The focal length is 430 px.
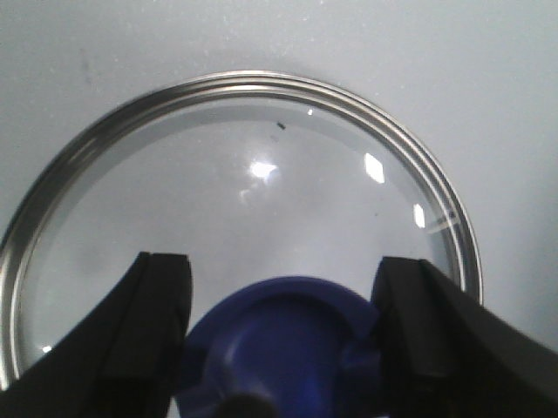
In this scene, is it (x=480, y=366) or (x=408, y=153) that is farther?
(x=408, y=153)

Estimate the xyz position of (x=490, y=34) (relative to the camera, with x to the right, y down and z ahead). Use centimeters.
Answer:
(8.5, -6.3, 17.4)

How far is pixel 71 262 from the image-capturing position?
151 millimetres

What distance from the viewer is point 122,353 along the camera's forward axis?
77 millimetres

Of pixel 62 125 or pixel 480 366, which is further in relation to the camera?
pixel 62 125

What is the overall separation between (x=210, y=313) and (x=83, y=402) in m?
0.04

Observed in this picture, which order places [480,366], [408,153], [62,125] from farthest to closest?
[408,153]
[62,125]
[480,366]

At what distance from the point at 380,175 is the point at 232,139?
6.0 cm

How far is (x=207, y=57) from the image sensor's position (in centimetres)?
15.5

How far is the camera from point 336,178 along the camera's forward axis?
0.17 metres

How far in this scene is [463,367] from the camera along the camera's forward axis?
8.0 centimetres

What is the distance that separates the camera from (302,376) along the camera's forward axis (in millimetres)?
94

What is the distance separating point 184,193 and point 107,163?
28 millimetres

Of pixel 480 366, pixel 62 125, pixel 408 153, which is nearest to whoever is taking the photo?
pixel 480 366

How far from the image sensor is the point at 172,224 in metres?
0.16

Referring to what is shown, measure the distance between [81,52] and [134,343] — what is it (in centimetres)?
11.1

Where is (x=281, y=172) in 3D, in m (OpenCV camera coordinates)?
(0.001, -0.006, 0.162)

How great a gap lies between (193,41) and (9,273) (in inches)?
4.03

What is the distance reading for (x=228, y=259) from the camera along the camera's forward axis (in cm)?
16.2

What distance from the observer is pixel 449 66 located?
172 mm

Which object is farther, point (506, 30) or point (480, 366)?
point (506, 30)

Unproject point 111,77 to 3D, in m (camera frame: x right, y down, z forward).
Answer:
(-0.059, -0.039, 0.150)
